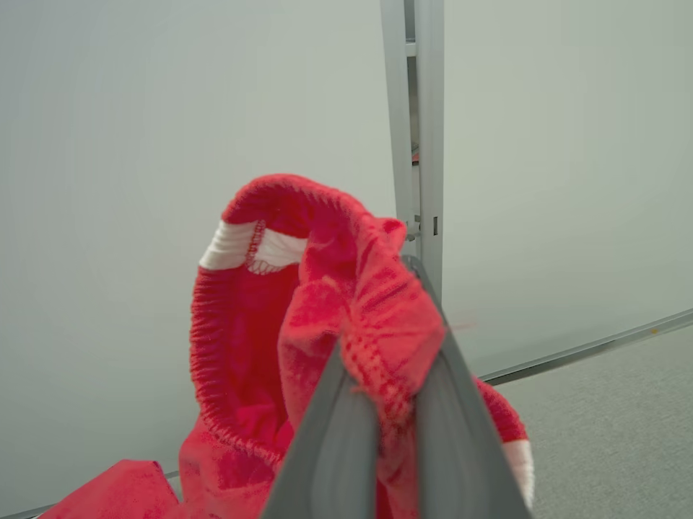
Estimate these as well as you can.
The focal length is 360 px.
Can you measure the spot at (105, 377) to the spot at (676, 501) (cm)?
Straight-line distance, the spot at (105, 377) to the spot at (676, 501): 75.0 cm.
Which is at a greater distance from the camera, the spot at (600, 200) or the spot at (192, 113)?
Of the spot at (600, 200) and the spot at (192, 113), the one with the larger depth is the spot at (600, 200).
Give me the depth of the spot at (22, 492). (in cm)
From the lens, the spot at (22, 492) is about 66.7 cm away.
In three-dimensional space, how far apart are the spot at (419, 60) and the spot at (369, 127) (cm)?
As the crow flies, the spot at (419, 60) to the spot at (369, 127) is 11.7 cm.
